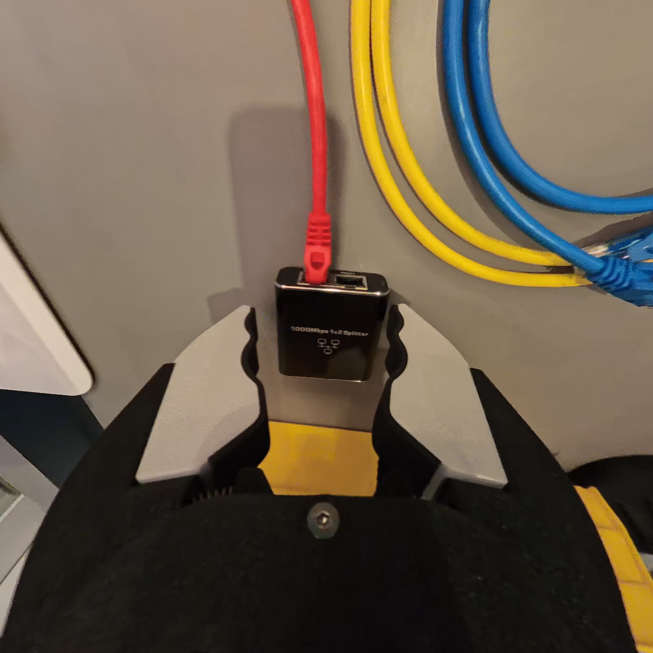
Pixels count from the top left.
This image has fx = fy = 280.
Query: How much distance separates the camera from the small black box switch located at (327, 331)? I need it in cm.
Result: Around 13.7 cm.
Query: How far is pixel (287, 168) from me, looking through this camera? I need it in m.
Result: Around 0.116 m.
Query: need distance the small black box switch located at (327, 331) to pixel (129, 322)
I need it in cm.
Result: Around 12.8 cm.
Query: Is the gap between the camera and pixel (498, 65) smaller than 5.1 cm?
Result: No.
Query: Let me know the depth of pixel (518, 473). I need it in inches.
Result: Around 2.4 in.
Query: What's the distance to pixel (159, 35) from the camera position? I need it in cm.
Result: Around 9.6 cm.
